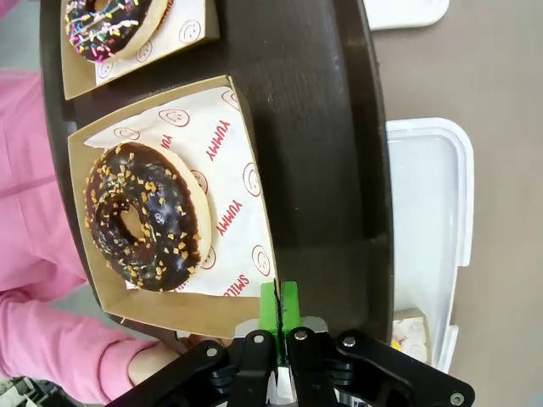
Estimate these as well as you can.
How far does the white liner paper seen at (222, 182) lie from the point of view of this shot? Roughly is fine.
16 centimetres
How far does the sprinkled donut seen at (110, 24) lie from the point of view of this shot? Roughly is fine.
15 centimetres
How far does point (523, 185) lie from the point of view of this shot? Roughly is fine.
29 centimetres
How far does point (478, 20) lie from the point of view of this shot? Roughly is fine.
25 centimetres
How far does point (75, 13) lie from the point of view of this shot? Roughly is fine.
15 centimetres
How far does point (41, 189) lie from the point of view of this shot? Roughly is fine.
34 centimetres
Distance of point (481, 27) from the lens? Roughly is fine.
25 centimetres
